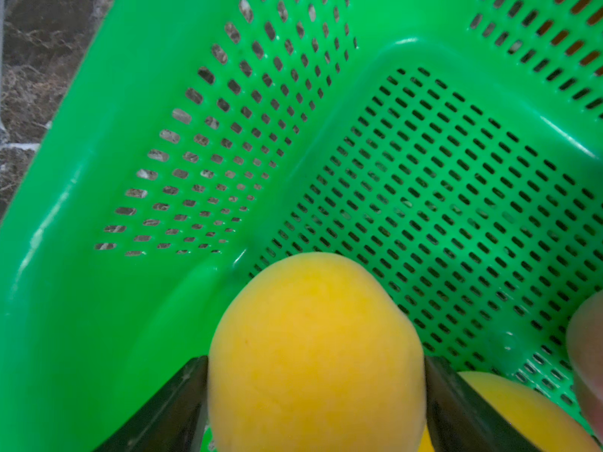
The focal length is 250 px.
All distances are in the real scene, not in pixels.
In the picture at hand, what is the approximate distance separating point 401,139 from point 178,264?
133 millimetres

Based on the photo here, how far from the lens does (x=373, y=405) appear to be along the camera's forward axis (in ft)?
0.234

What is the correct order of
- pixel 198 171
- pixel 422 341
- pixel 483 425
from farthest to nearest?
1. pixel 422 341
2. pixel 198 171
3. pixel 483 425

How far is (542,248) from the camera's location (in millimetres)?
131

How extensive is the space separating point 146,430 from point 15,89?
263mm

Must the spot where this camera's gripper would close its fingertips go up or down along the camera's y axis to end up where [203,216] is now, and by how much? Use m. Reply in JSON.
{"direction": "up", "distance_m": 0.054}

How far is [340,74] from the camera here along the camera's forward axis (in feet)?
0.436

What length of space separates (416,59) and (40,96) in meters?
0.261

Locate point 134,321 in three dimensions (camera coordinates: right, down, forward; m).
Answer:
(-0.070, 0.038, 0.111)

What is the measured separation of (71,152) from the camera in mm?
72

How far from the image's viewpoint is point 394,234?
5.67 inches

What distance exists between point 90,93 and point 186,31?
0.030 m

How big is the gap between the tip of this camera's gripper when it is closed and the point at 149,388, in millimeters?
72

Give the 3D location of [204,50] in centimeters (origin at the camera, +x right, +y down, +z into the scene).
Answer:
(-2.8, -4.7, 7.5)

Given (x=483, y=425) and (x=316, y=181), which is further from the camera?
(x=316, y=181)

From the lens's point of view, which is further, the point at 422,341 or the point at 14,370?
the point at 422,341

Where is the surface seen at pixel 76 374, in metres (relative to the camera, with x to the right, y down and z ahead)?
(-0.076, 0.047, 0.090)

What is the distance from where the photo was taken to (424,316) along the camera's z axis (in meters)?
0.142

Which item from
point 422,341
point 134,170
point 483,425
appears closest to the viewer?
point 483,425

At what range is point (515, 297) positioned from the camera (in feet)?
0.434

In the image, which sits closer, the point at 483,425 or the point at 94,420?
the point at 483,425

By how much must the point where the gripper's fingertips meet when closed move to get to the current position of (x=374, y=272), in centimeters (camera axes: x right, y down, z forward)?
(3.8, -2.4, 5.2)

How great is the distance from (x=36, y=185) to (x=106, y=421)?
7.9 centimetres

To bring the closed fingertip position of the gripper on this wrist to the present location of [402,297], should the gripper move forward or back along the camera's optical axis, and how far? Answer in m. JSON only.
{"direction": "forward", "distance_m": 0.049}

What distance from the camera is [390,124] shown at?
0.468 ft

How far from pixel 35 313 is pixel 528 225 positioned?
20.9cm

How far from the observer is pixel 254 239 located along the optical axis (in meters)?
0.161
